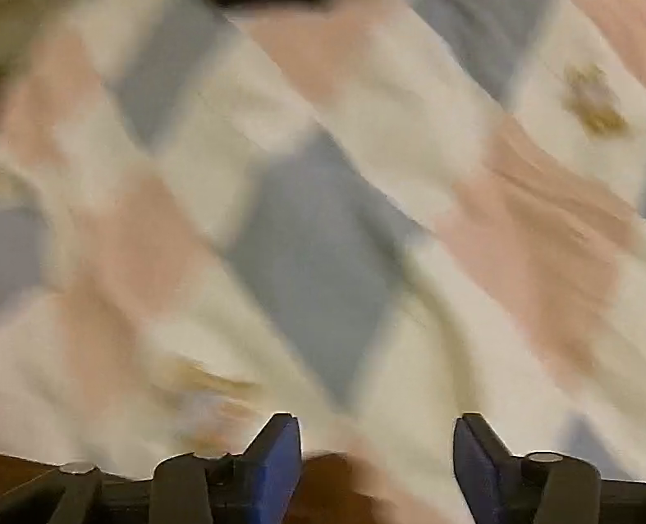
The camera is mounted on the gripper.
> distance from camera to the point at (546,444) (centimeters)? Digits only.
25.6
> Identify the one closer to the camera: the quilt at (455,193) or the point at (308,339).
point at (308,339)
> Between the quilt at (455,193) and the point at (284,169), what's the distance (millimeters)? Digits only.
112
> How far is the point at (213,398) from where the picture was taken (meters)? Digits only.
0.289
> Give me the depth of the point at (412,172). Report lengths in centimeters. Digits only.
40.0
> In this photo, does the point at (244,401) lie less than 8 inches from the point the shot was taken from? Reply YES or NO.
NO
